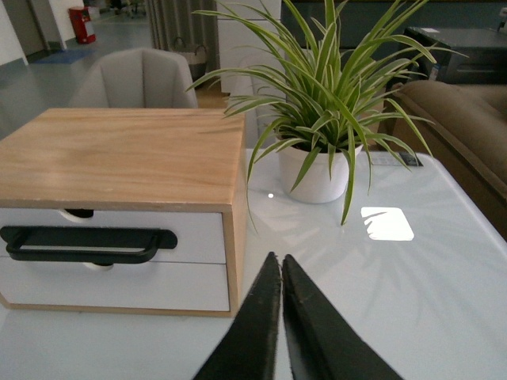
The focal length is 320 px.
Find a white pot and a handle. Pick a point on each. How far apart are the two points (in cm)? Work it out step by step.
White pot: pixel (315, 189), depth ≈ 64.0 cm
Handle: pixel (48, 239), depth ≈ 35.1 cm
Gap in the image plane ≈ 36.1 cm
Depth gap = 64.0 - 35.1 = 28.9 cm
Total distance = √(gap in the image plane² + depth gap²) = √(36.1² + 28.9²) = 46.2 cm
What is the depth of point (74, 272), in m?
0.401
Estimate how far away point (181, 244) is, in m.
0.367
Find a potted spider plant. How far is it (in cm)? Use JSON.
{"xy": [328, 108], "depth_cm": 55.1}
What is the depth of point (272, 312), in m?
0.072
